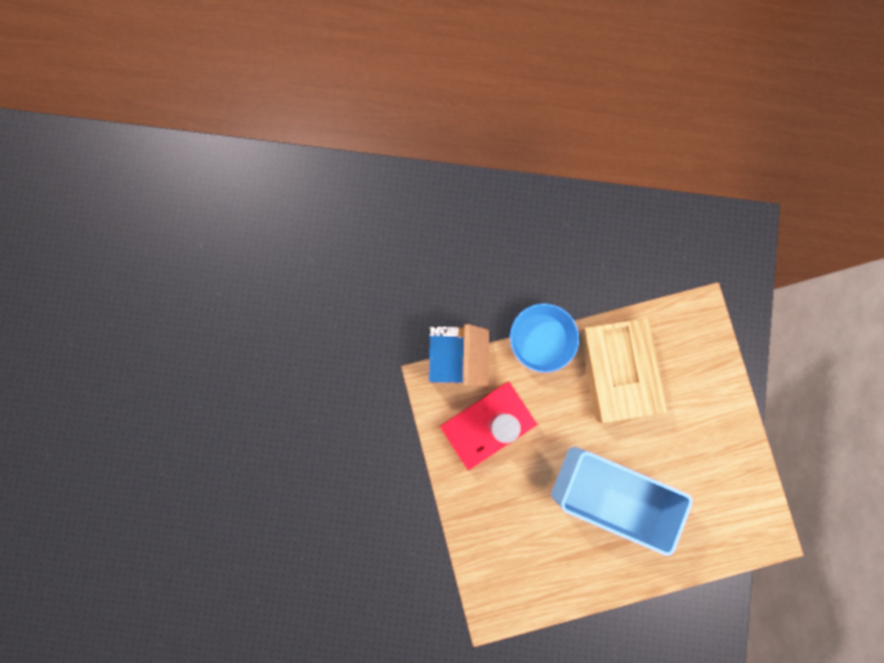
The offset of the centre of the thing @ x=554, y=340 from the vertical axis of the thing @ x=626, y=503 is 8.7 inches.
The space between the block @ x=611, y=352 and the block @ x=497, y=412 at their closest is 3.2 inches.
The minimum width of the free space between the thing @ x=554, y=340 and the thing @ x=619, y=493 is 4.1 inches.
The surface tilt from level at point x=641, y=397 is 0 deg.
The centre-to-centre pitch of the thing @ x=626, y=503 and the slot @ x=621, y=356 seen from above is 7.0 inches.
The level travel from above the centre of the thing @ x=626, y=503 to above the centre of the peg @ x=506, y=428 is 6.8 inches.
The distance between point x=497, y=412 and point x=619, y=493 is 7.6 inches.
